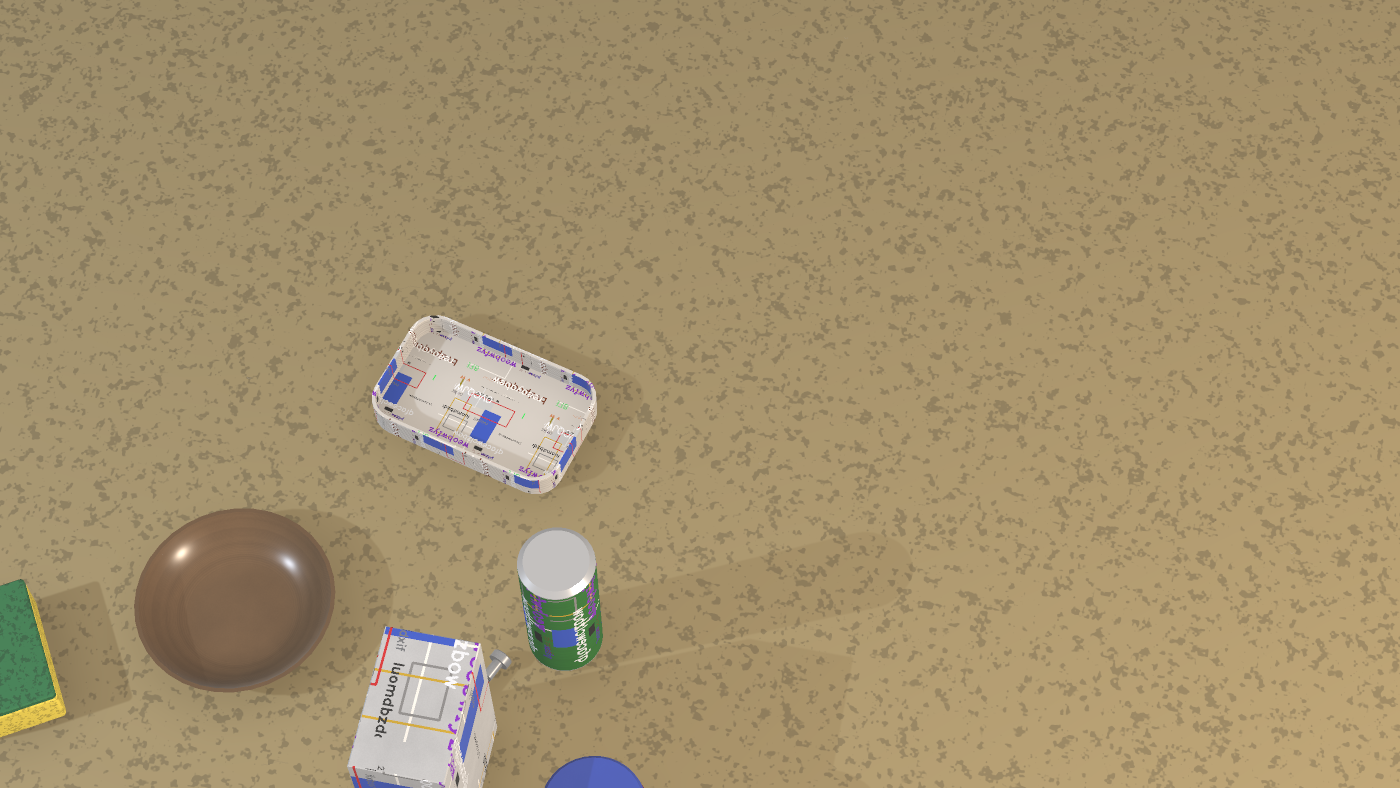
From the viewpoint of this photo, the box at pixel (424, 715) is 1.7 m away.
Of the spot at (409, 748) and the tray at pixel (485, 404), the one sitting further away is the tray at pixel (485, 404).
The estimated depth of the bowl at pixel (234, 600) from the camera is 1.9 m.
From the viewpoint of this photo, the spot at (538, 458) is 1.9 m away.
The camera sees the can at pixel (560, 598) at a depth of 1.7 m.
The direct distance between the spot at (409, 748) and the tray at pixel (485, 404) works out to 0.4 m.
